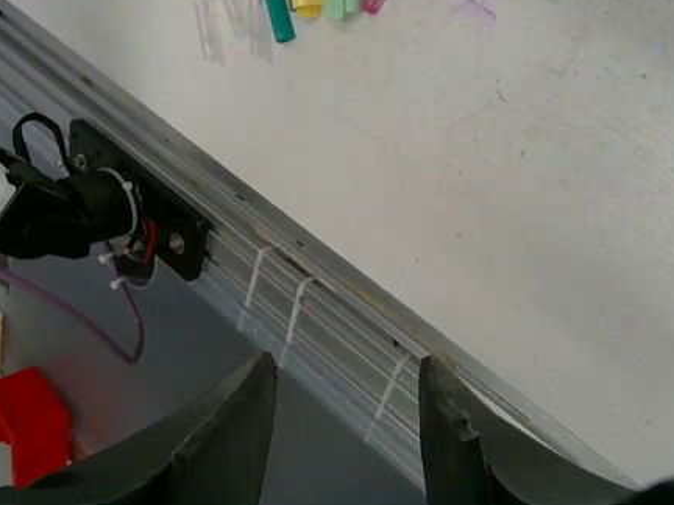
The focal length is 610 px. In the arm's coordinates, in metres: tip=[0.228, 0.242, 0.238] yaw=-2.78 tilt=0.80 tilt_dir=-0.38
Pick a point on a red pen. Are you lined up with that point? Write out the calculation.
Red pen: at (373, 7)
Spot straight below the gripper: (621, 205)
Gap right in the picture ≈ -0.153 m
Gap up in the picture ≈ 0.098 m
Picture right, in the arm's axes = (cos(yaw), sin(yaw)) = (cos(-2.78), sin(-2.78)) = (-0.935, -0.354)
Picture up, in the arm's axes = (-sin(yaw), cos(yaw)) = (0.354, -0.935)
Move = gap right × picture right + gap up × picture up = -0.153 × (-0.935, -0.354) + 0.098 × (0.354, -0.935) = (0.178, -0.037) m
Target = tip + move = (0.228, 0.242) + (0.178, -0.037) = (0.406, 0.205) m
Distance to move = √(0.178² + (-0.037)²) = 0.182 m
Lined up (within 0.02 m)? 0.182 ≥ 0.02, so no
